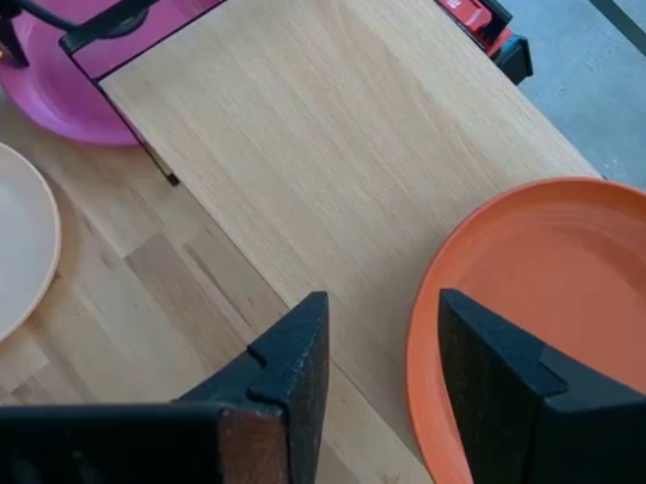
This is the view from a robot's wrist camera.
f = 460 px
**Question:** Which way, left or right, should the pink plate at pixel [51, 91] be pushed, as seen from the camera, to bring it to the middle of the picture?
A: right
B: left
**Answer:** A

**Question:** Pulling the round orange-terracotta plate at pixel [579, 257] toward the side edge of the photo it's closest to: left or right?
A: left
B: right
**Answer:** B

